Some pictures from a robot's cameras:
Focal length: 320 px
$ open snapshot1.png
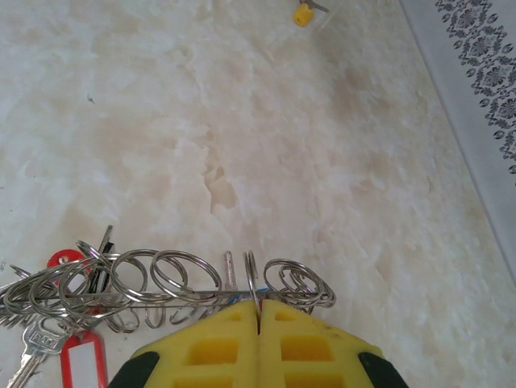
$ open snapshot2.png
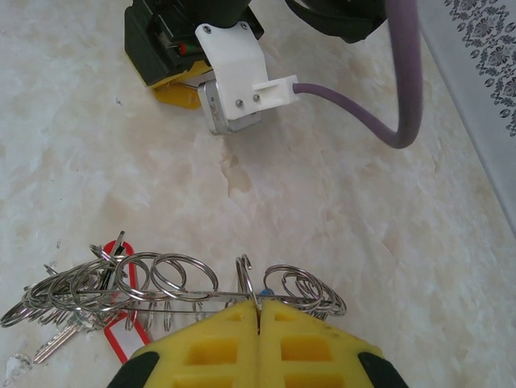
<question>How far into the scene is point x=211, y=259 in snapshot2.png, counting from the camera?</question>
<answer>Roughly 27.2 cm from the viewpoint.</answer>
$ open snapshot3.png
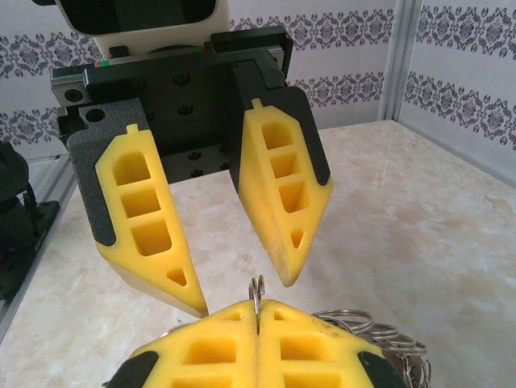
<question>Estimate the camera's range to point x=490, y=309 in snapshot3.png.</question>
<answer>About 31.8 cm.</answer>
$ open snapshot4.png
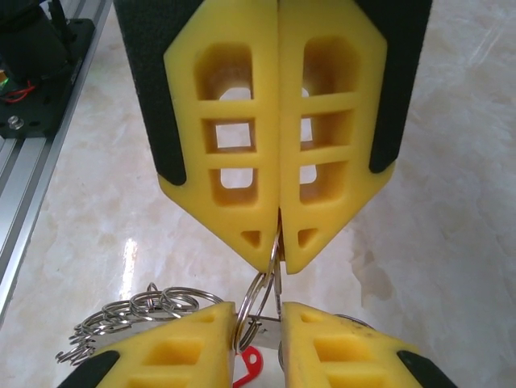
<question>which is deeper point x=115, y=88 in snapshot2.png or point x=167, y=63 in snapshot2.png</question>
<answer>Looks like point x=115, y=88 in snapshot2.png.</answer>
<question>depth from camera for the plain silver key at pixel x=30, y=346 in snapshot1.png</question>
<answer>Roughly 18.4 cm from the viewpoint.</answer>
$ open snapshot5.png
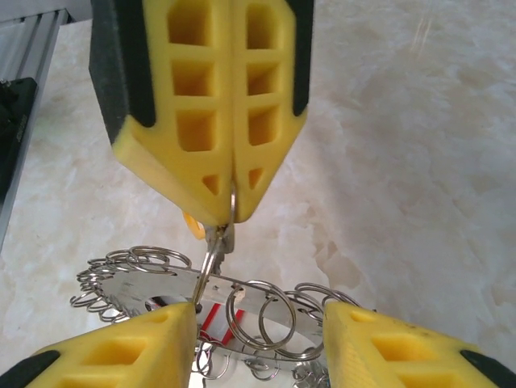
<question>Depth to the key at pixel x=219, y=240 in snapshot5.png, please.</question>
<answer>Maybe 9.4 cm.</answer>
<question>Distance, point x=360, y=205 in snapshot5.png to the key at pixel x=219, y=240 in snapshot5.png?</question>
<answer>Estimated: 20.2 cm.</answer>
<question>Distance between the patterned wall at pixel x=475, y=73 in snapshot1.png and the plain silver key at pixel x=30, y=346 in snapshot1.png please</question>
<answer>Straight line: 67.3 cm.</answer>
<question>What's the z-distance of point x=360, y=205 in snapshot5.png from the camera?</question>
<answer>Roughly 27.0 cm from the viewpoint.</answer>
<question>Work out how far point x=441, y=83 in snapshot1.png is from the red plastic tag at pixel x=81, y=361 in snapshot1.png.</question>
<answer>Roughly 65.7 cm in a straight line.</answer>
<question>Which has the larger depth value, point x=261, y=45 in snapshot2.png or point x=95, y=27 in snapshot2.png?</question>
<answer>Probably point x=261, y=45 in snapshot2.png.</answer>
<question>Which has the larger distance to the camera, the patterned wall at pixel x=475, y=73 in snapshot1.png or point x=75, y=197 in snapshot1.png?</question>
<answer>The farther one is the patterned wall at pixel x=475, y=73 in snapshot1.png.</answer>
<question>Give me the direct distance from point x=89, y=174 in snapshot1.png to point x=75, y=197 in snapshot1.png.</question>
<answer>Looks like 2.1 cm.</answer>
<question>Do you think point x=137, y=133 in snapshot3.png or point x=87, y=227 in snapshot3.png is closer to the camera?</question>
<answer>Point x=137, y=133 in snapshot3.png is closer.</answer>
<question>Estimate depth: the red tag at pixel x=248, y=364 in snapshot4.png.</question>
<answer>Looks like 21.4 cm.</answer>
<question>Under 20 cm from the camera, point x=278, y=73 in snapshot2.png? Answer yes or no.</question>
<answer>No.</answer>
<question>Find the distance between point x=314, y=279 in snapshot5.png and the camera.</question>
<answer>The camera is 23.8 cm from point x=314, y=279 in snapshot5.png.</answer>
